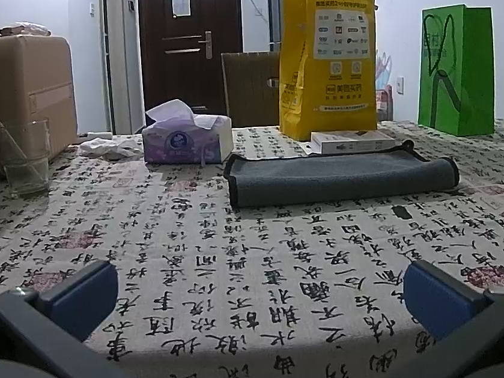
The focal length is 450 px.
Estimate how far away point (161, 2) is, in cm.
480.1
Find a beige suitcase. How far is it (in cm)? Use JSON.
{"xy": [25, 72], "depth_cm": 62.9}
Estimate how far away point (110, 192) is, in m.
0.60
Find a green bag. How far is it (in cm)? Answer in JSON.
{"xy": [456, 102], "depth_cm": 85.8}
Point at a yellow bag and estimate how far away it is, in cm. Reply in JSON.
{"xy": [329, 18], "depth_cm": 80.3}
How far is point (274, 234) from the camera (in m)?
0.45
